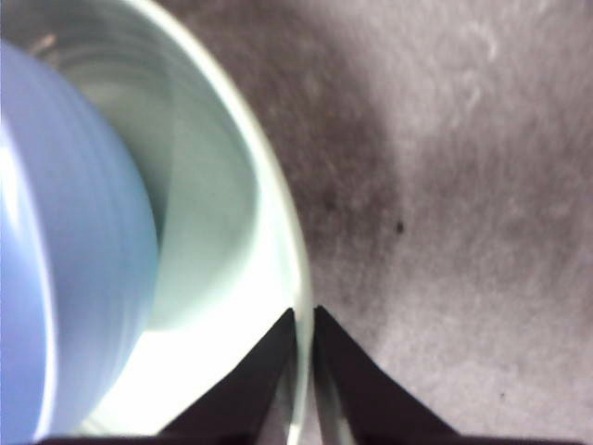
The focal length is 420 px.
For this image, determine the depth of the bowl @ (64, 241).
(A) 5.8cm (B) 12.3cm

(B)

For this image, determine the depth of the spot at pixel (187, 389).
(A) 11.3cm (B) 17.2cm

(B)

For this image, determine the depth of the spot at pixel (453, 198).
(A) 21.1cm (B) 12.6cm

(B)

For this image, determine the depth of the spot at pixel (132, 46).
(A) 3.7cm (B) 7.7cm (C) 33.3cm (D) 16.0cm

(D)

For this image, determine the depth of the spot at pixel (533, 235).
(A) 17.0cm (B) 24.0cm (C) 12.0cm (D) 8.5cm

(C)

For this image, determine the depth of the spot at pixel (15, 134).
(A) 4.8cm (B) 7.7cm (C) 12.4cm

(C)

